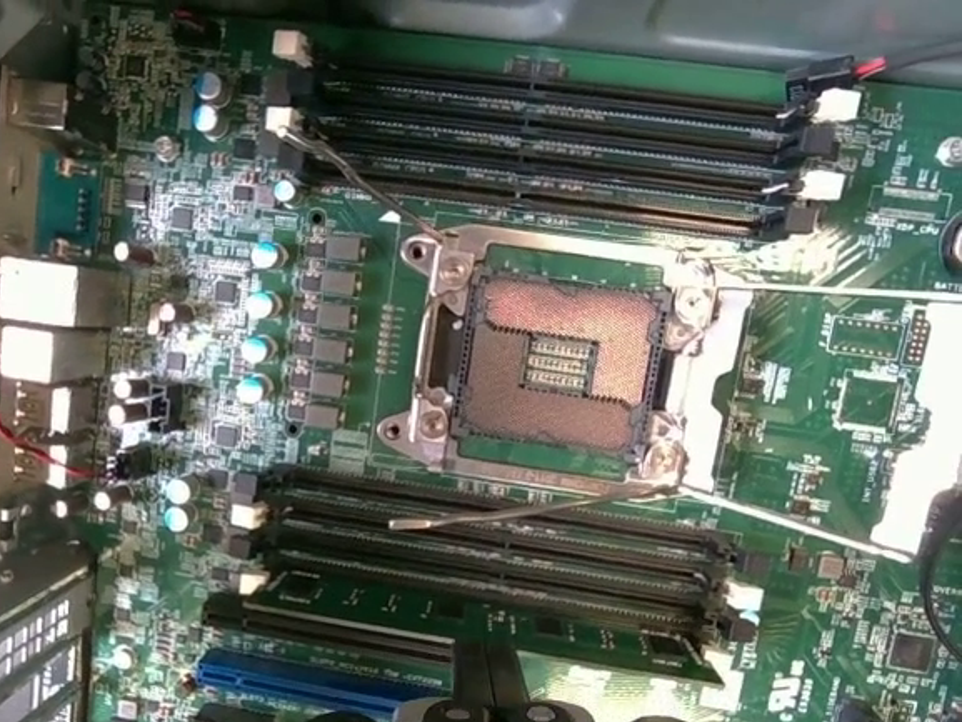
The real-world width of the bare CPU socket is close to 0.058 m.
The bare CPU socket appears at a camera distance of 0.201 m.
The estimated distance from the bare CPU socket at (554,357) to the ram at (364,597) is 0.093 m.
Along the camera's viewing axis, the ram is 0.198 m out.
